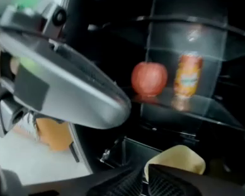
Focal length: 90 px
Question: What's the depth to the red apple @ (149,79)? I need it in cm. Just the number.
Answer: 17.7

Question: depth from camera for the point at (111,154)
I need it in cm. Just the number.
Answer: 28.4

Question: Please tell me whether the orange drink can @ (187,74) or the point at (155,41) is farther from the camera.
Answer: point at (155,41)

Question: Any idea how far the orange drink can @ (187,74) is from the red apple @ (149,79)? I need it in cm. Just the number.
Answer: 9.7

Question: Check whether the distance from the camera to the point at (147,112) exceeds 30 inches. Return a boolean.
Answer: False

